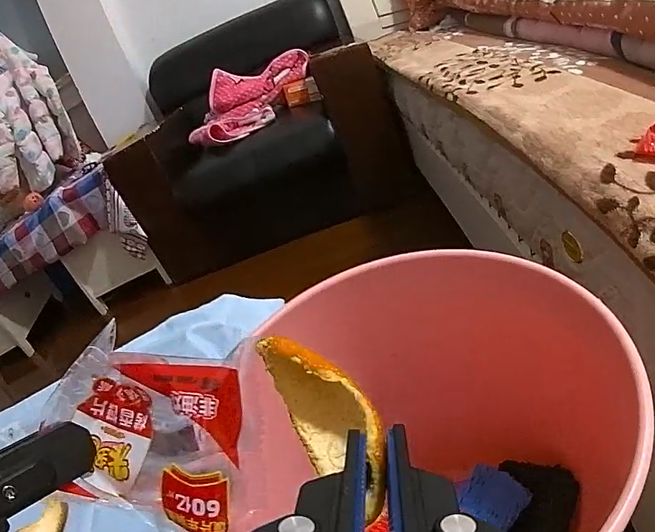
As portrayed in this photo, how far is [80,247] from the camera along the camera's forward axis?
149.9 centimetres

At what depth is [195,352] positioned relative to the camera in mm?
319

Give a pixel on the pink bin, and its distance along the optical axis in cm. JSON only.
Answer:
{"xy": [623, 357], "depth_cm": 16.1}

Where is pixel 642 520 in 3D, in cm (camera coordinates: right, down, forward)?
(35.9, 28.3, 34.8)

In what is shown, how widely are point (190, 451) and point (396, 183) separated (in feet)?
4.321

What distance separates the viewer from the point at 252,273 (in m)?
1.426

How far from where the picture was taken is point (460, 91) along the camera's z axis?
65.8 centimetres

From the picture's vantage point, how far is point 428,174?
1210mm

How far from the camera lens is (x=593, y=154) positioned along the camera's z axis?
1.153 feet

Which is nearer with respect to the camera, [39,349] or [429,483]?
[429,483]

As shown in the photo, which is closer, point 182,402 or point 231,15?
point 182,402

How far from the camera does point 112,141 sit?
1859 millimetres

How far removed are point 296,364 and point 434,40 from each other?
3.991ft

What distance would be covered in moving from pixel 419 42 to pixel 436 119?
1.589 ft

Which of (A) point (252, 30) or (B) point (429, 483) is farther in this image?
(A) point (252, 30)

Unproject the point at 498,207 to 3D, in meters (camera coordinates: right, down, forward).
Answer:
(0.266, -0.099, 0.662)

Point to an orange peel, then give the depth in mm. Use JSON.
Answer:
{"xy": [328, 420], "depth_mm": 131}

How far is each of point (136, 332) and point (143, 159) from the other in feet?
1.941

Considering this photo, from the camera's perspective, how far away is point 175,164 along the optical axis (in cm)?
141.5
